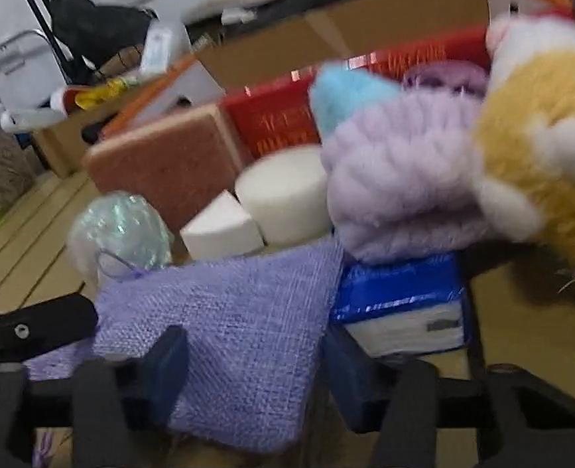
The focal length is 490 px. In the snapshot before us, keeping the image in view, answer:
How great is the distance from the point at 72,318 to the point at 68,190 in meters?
0.41

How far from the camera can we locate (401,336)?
172 mm

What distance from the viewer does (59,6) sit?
2.678 ft

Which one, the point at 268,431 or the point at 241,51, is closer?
the point at 268,431

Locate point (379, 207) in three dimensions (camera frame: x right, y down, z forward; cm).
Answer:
(3.2, -0.9, 16.8)

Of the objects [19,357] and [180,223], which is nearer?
[19,357]

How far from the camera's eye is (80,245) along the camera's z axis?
0.862ft

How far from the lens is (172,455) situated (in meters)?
0.17

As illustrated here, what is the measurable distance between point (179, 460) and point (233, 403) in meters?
0.04

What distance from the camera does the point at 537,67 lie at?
13.0 centimetres

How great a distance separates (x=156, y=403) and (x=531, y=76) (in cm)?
13.5

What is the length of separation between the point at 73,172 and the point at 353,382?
548 mm

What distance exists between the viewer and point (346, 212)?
6.86 inches

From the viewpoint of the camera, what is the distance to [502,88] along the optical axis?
0.458ft

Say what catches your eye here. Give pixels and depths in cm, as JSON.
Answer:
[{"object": "lilac plush", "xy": [392, 194], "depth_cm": 16.5}, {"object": "blue tissue pack", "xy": [400, 307], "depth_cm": 16.7}]

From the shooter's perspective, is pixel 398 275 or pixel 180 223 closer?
pixel 398 275

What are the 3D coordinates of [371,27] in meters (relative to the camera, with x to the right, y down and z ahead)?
(0.086, -0.205, 0.458)

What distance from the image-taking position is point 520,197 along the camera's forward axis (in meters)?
0.13
